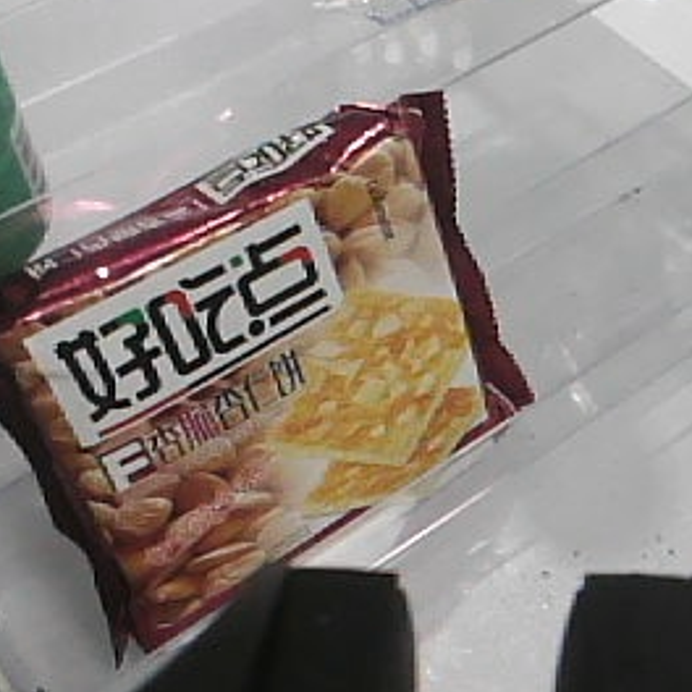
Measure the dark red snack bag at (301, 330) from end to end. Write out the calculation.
True size ≈ 13.2 cm
Opposite edges: (39, 485), (459, 237)
Size in the image = √((459 - 39)² + (485 - 237)²) = 488 px
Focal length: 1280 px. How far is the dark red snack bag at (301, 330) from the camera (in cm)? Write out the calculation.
Distance = focal length · true size / size in the image = 1280 · 13.2 / 488 = 34.6 cm
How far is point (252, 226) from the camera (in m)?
0.325
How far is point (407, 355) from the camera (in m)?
0.373
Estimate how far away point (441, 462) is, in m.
0.405
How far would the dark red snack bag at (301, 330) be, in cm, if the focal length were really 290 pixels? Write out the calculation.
Distance = focal length · true size / size in the image = 290 · 13.2 / 488 = 7.8 cm
